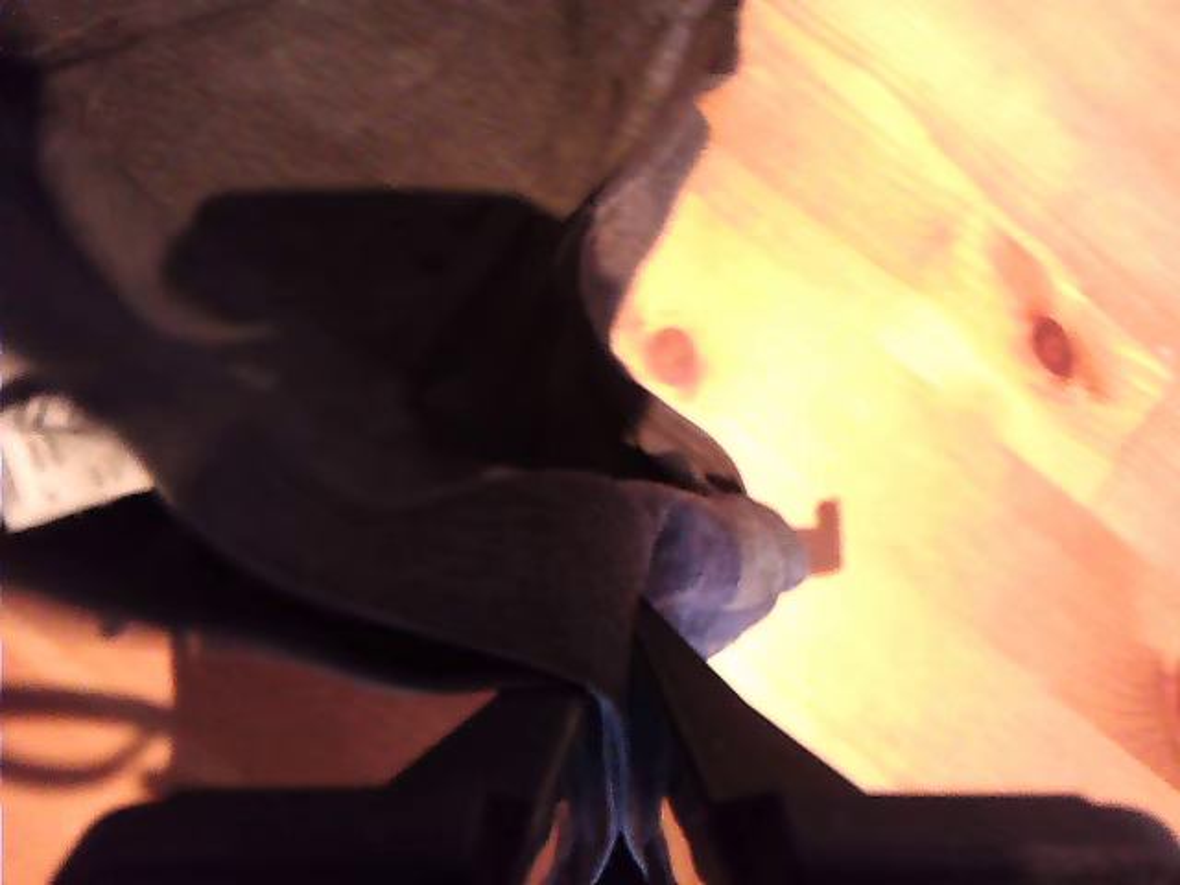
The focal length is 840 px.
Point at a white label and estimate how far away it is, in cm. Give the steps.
Pixel: (56, 461)
Edges: (44, 397), (80, 509)
Apparent span = √((80 − 44)² + (509 − 397)²) = 118 px
True span ≈ 2.6 cm
Depth = focal length × true span / apparent span = 840 × 2.6 / 118 = 18.5 cm
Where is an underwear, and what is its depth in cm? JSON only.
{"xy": [367, 367], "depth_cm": 20.1}
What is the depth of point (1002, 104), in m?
0.234
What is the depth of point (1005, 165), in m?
0.234
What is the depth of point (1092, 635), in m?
0.234
